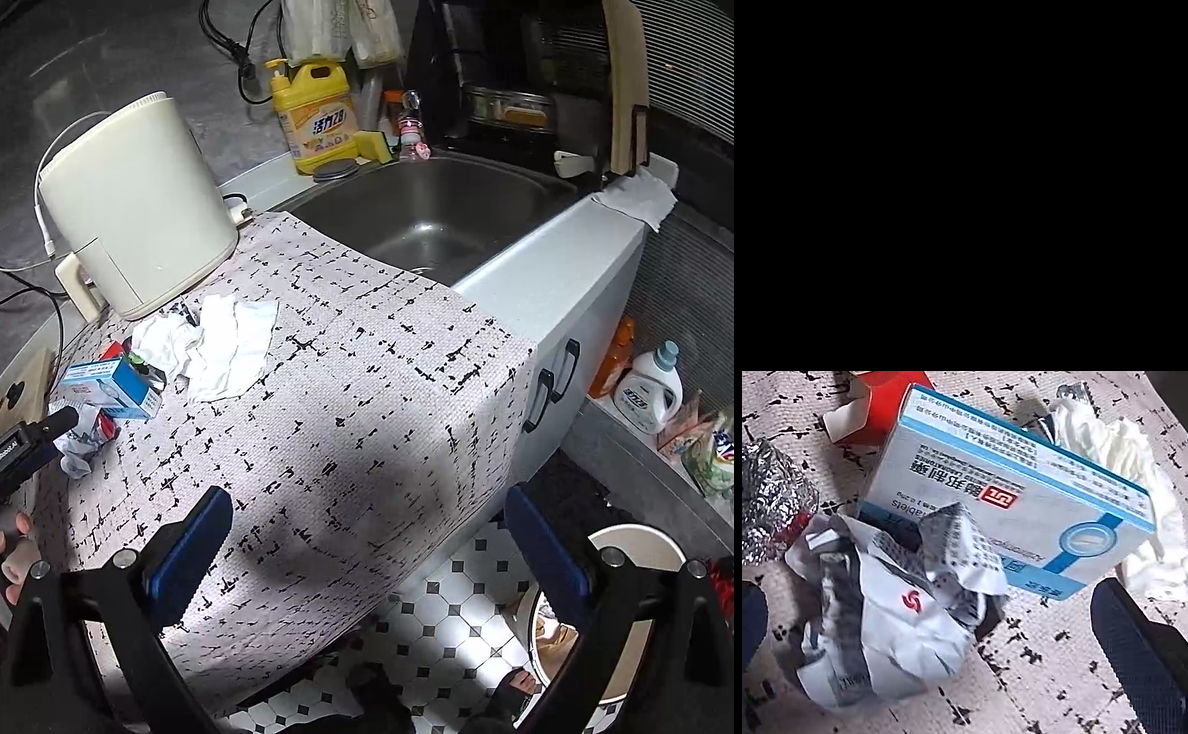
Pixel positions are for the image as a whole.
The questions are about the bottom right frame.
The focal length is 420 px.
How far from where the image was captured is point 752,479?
0.388ft

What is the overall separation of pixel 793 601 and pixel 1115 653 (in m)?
0.110

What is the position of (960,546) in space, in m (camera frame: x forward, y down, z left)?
(0.102, -0.001, 0.001)

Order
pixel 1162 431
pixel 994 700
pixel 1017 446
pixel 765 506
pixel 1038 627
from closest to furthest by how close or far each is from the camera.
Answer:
pixel 765 506 → pixel 1017 446 → pixel 994 700 → pixel 1038 627 → pixel 1162 431

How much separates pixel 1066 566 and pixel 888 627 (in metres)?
0.090

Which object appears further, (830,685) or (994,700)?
(994,700)

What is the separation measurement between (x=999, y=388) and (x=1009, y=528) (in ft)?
0.477

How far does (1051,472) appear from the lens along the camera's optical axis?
0.454 feet

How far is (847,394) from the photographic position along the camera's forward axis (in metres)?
0.204

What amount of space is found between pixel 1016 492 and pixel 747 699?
0.379ft

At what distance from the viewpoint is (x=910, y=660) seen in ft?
0.365

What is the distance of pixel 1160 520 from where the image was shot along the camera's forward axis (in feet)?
0.860

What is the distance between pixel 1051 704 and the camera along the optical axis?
17.1 centimetres

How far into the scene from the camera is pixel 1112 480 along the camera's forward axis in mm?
152

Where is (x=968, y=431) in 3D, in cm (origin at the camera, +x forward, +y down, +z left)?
(13.1, -3.9, -0.1)

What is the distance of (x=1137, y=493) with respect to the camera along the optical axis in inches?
6.11
